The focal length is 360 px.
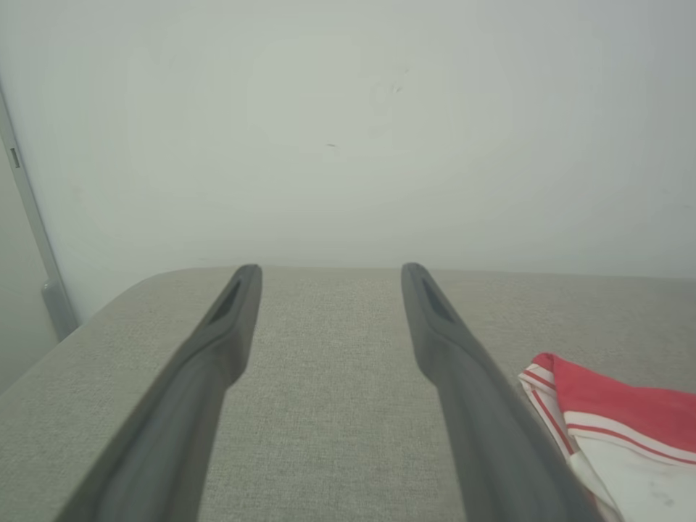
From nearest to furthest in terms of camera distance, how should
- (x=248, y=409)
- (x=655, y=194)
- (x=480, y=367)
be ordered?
(x=480, y=367), (x=248, y=409), (x=655, y=194)

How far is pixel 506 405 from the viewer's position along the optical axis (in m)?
0.062

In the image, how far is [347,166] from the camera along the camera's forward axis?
0.631m

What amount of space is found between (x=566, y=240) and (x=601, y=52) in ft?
1.044

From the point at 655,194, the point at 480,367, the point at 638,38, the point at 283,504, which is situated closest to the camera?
the point at 480,367

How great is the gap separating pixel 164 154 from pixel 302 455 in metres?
0.593

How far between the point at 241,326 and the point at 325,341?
281 millimetres

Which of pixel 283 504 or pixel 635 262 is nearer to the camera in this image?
pixel 283 504

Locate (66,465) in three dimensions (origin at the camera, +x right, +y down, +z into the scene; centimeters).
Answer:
(-20.0, 14.6, 24.7)

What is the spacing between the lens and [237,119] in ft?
1.990

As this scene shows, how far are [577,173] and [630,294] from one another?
0.872 feet

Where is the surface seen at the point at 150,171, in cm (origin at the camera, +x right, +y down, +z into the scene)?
(-36.7, -16.8, 65.2)

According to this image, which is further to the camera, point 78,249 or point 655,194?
point 78,249

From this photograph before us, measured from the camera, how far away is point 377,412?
0.279m

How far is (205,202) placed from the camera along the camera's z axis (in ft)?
2.208

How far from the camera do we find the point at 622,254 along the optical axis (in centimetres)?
67.4

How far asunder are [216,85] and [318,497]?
23.89 inches

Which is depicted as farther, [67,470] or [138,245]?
[138,245]

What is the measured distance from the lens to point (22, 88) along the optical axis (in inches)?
23.49

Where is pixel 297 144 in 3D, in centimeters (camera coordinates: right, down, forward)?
(-8.7, -20.6, 61.9)

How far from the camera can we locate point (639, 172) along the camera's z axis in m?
0.609

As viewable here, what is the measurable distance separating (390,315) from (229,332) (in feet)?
1.093

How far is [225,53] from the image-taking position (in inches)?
22.20
